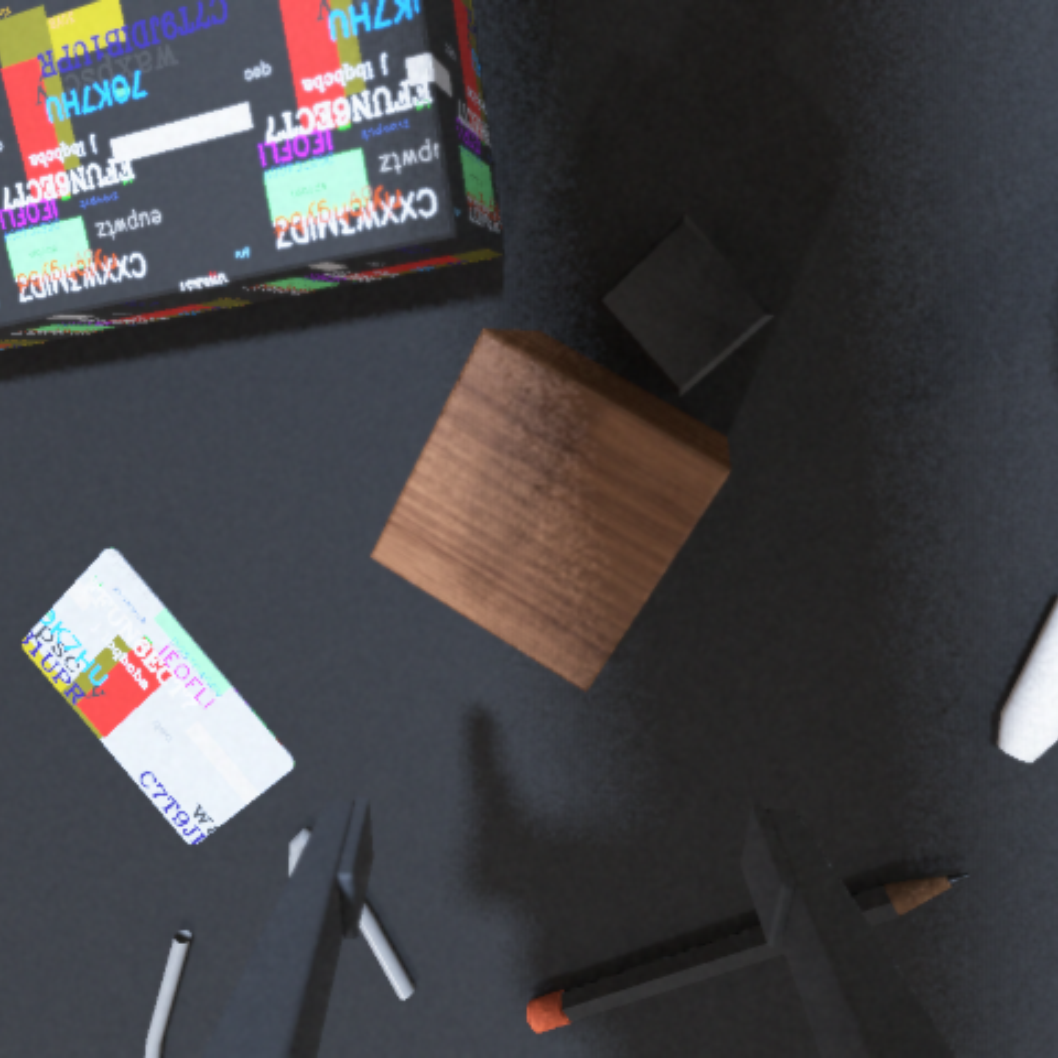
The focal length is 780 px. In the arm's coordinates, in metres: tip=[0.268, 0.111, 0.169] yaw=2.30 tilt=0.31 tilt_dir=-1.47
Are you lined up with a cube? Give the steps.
Cube: at (552, 499)
Where the gripper would land: (614, 655)
Gap right in the picture ≈ -0.007 m
Gap up in the picture ≈ 0.051 m
Picture right, in the arm's axes = (cos(yaw), sin(yaw)) = (cos(2.30), sin(2.30)) = (-0.666, 0.746)
Picture up, in the arm's axes = (-sin(yaw), cos(yaw)) = (-0.746, -0.666)
Move = gap right × picture right + gap up × picture up = -0.007 × (-0.666, 0.746) + 0.051 × (-0.746, -0.666) = (-0.033, -0.039) m
New position = tip + move = (0.268, 0.111) + (-0.033, -0.039) = (0.235, 0.072) m
Distance to move = √((-0.033)² + (-0.039)²) = 0.051 m
Lined up (within 0.02 m)? 0.051 ≥ 0.02, so no
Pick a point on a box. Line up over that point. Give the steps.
Box: at (133, 157)
Where the gripper would land: (614, 655)
Gap right in the picture ≈ -0.101 m
Gap up in the picture ≈ 0.114 m
Picture right, in the arm's axes = (cos(yaw), sin(yaw)) = (cos(2.30), sin(2.30)) = (-0.666, 0.746)
Picture up, in the arm's axes = (-sin(yaw), cos(yaw)) = (-0.746, -0.666)
Move = gap right × picture right + gap up × picture up = -0.101 × (-0.666, 0.746) + 0.114 × (-0.746, -0.666) = (-0.018, -0.151) m
New position = tip + move = (0.268, 0.111) + (-0.018, -0.151) = (0.250, -0.040) m
Distance to move = √((-0.018)² + (-0.151)²) = 0.152 m
Lined up already (within 0.02 m)? 0.152 ≥ 0.02, so no
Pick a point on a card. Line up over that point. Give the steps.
Card: at (155, 699)
Where the gripper would land: (614, 655)
Gap right in the picture ≈ -0.140 m
Gap up in the picture ≈ -0.032 m
Picture right, in the arm's axes = (cos(yaw), sin(yaw)) = (cos(2.30), sin(2.30)) = (-0.666, 0.746)
Picture up, in the arm's axes = (-sin(yaw), cos(yaw)) = (-0.746, -0.666)
Move = gap right × picture right + gap up × picture up = -0.140 × (-0.666, 0.746) + (-0.032) × (-0.746, -0.666) = (0.117, -0.083) m
New position = tip + move = (0.268, 0.111) + (0.117, -0.083) = (0.385, 0.028) m
Distance to move = √(0.117² + (-0.083)²) = 0.143 m
Lined up already (within 0.02 m)? 0.143 ≥ 0.02, so no
